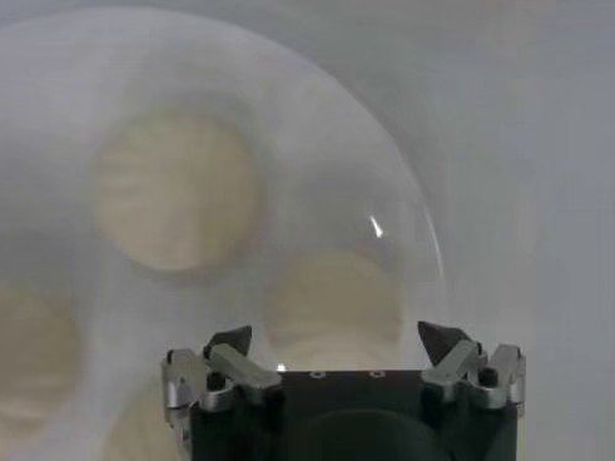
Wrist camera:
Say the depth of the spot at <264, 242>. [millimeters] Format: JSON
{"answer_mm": 236}
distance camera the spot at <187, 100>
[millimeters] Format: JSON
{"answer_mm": 216}
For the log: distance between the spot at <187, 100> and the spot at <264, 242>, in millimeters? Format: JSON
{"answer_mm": 85}
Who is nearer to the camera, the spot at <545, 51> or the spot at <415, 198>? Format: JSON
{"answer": "spot at <415, 198>"}
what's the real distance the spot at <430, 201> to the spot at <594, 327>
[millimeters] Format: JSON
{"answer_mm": 189}
